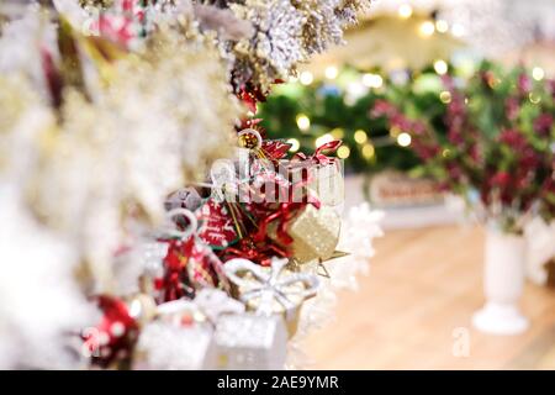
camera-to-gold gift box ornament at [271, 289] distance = 1025 millimetres
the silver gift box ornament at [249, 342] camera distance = 955 millimetres
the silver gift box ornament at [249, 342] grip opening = 63 millimetres
